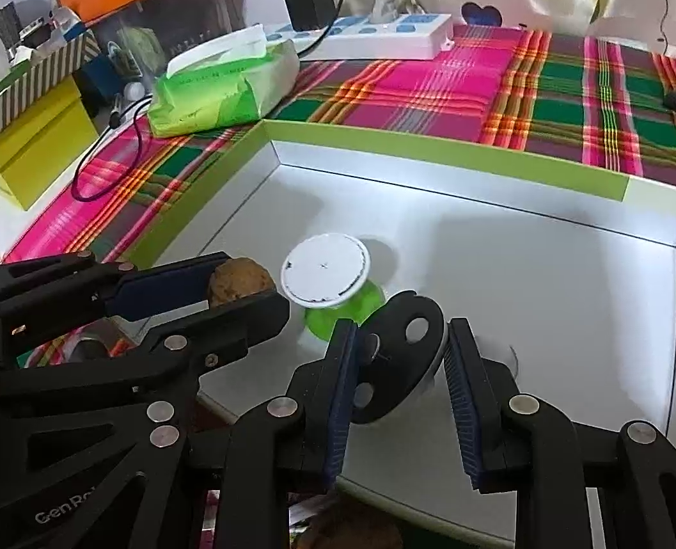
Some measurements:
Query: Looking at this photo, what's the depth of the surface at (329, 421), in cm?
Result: 8.1 centimetres
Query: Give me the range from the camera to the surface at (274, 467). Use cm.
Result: 6.9 centimetres
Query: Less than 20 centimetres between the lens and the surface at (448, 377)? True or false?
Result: true
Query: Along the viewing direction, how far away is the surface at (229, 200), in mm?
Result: 222 millimetres
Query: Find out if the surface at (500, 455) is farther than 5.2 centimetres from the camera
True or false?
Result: true
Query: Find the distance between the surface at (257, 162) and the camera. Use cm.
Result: 23.1 centimetres
